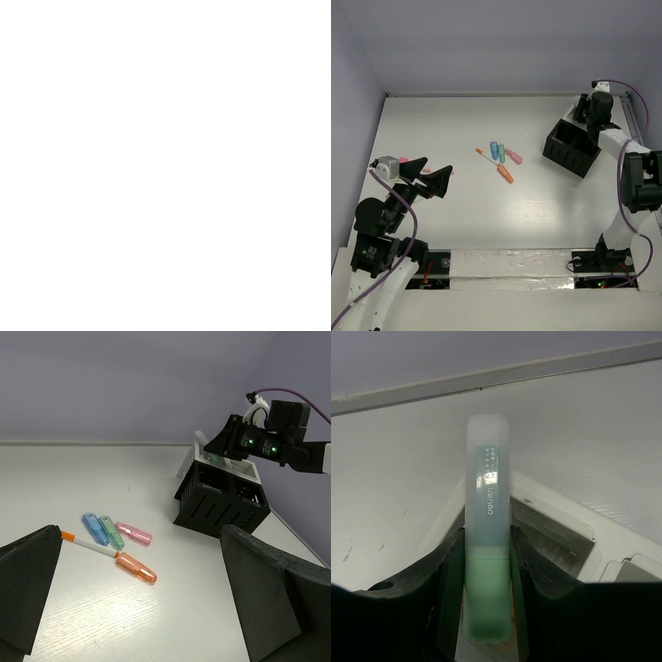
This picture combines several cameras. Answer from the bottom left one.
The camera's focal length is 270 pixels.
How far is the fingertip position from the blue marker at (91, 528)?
roughly 42.0 centimeters
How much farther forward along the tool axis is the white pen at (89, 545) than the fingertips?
18.0 centimeters in the pointing direction.
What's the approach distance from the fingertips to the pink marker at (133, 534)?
The pink marker at (133, 534): 22.8 centimeters.
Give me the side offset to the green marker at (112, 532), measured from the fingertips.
Should be 7.2 centimeters to the left.
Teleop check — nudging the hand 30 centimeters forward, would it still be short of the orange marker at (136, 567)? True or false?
false
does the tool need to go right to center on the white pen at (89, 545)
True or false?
false
